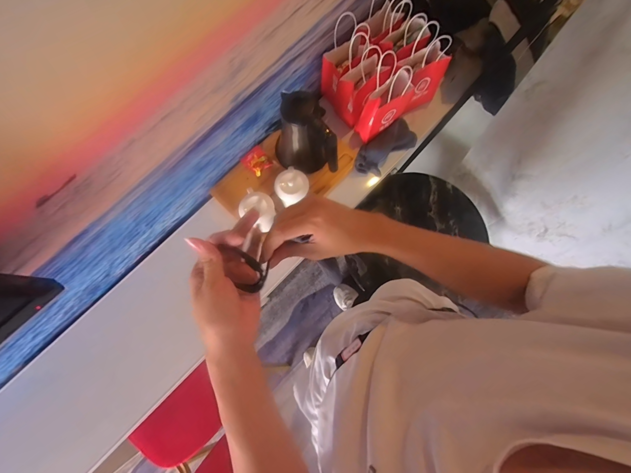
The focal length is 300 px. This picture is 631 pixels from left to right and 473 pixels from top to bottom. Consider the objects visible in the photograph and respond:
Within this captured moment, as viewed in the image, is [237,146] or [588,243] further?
[588,243]

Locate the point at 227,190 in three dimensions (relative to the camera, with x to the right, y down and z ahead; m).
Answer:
(-0.241, -0.126, 0.806)

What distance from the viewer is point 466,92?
0.87 meters

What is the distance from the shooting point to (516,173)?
872mm

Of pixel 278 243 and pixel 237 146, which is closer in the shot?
pixel 278 243

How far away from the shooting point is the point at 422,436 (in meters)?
0.25

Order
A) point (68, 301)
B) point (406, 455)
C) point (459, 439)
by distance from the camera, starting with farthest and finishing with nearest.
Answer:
point (68, 301), point (406, 455), point (459, 439)

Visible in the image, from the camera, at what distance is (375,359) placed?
0.37 m

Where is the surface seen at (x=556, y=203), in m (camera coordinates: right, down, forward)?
(0.682, -0.094, 0.836)

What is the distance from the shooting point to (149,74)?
49.9 centimetres

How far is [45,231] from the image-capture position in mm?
507

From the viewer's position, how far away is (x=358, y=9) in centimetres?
76.1

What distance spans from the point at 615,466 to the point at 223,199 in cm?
79.3

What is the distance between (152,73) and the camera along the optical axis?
501 mm

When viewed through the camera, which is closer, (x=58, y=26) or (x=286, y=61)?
(x=58, y=26)

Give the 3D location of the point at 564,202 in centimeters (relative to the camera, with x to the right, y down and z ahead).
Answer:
(69.7, -9.4, 82.5)

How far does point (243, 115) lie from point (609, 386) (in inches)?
28.72

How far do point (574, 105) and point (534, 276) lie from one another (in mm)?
512

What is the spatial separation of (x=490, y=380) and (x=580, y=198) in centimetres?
81.3

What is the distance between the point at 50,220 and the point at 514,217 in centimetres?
116.5

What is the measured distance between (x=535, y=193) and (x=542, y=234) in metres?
0.16

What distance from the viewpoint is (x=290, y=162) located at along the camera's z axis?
0.78 m

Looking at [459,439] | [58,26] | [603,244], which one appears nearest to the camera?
[459,439]
